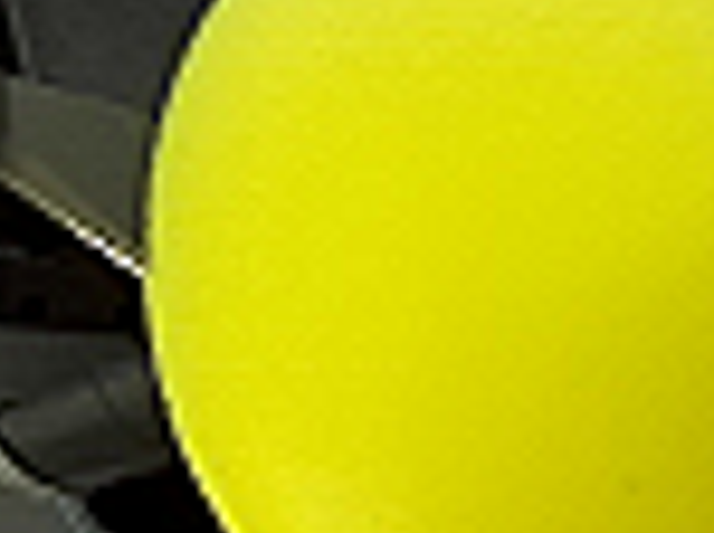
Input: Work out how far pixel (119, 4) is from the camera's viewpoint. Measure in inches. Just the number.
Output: 17
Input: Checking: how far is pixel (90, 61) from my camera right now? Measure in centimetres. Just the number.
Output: 45
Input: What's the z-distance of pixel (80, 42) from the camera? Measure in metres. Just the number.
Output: 0.45
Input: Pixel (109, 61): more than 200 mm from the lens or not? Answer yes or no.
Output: yes
